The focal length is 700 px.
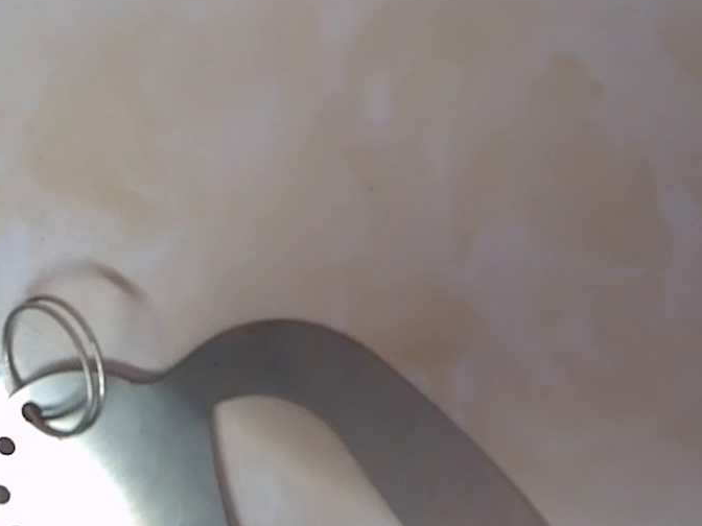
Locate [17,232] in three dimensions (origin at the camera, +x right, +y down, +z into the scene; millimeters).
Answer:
(-59, -5, 115)

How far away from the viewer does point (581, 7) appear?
0.392 ft

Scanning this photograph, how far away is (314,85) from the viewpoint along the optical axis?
117mm

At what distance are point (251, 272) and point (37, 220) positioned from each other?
3.9cm

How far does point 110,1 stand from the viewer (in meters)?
0.108

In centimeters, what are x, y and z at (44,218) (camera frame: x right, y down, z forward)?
(-5.4, -0.7, 11.5)

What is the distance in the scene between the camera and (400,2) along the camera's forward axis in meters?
0.115

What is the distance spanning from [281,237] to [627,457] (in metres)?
0.067

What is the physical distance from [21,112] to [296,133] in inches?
1.86

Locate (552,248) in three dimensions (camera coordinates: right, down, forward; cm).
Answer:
(3.0, -0.3, 12.8)

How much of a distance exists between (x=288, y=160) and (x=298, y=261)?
1.6 cm

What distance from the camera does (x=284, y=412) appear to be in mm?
130

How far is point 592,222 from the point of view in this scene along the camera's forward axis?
12.8cm

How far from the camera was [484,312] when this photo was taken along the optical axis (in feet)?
0.426

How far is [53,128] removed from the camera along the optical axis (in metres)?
0.112

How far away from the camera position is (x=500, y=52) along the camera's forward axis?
0.119 m

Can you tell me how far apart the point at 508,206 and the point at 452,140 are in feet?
0.044

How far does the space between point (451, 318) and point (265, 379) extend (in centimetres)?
3.3
